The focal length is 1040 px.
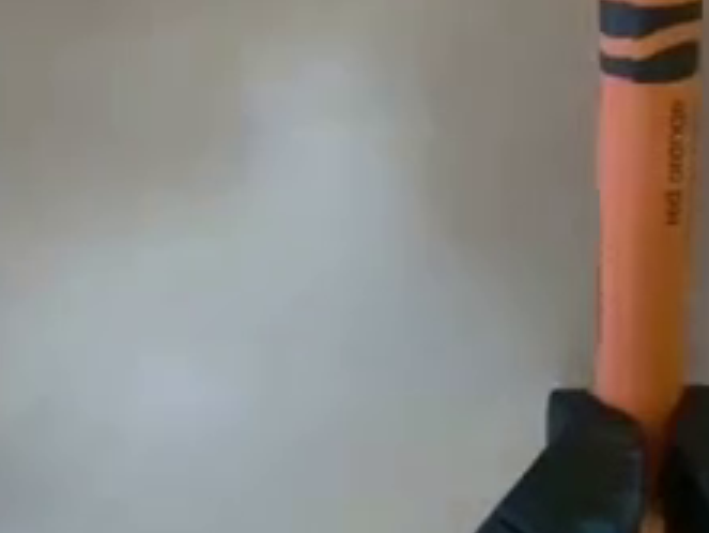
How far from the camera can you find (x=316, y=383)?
0.116 meters

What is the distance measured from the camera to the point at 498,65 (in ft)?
0.309

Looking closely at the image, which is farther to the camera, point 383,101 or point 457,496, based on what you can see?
point 457,496

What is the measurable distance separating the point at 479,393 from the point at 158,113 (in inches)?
1.71

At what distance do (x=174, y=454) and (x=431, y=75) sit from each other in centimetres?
5.5

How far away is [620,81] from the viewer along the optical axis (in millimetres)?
85

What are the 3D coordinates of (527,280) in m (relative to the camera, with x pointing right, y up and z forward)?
(0.018, -0.001, 0.105)

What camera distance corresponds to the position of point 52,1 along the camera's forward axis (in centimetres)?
9.9

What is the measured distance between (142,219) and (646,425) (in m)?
0.053

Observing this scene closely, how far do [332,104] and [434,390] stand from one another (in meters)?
0.034

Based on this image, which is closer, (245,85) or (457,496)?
(245,85)

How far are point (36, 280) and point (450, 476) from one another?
49 mm

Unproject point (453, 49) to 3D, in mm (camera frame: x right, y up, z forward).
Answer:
(9, 20, 94)

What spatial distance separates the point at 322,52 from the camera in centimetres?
9.7

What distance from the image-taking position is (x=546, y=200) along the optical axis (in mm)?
100

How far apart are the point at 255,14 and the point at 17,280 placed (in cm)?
4.0

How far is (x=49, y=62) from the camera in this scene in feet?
0.335

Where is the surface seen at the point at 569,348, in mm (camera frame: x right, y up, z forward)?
(23, -9, 108)

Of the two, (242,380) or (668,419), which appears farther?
(242,380)

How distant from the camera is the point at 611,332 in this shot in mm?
95

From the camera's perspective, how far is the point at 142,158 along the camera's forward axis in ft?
0.346
